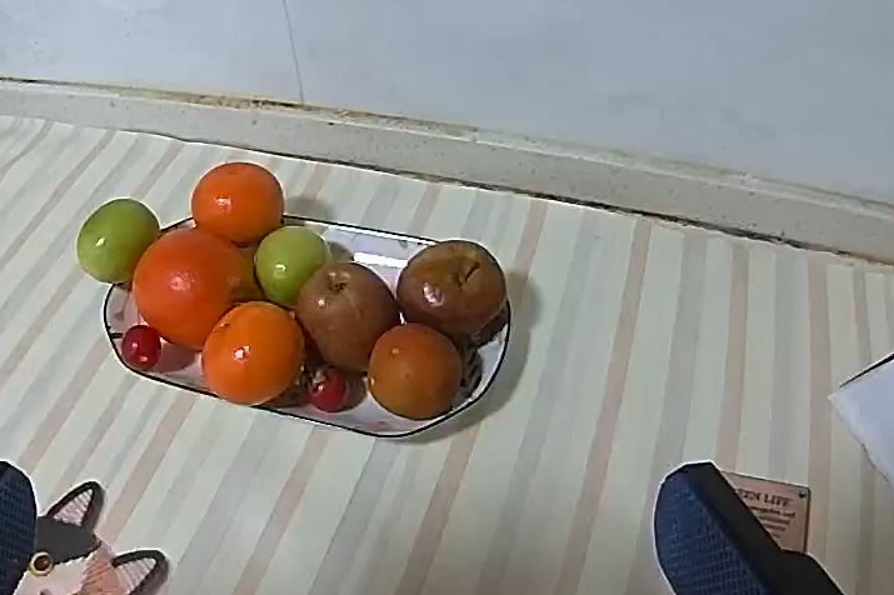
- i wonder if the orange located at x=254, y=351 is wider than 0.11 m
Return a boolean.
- false
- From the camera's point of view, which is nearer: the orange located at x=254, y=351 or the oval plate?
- the orange
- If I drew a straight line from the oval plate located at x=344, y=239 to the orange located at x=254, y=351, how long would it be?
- about 0.147 m
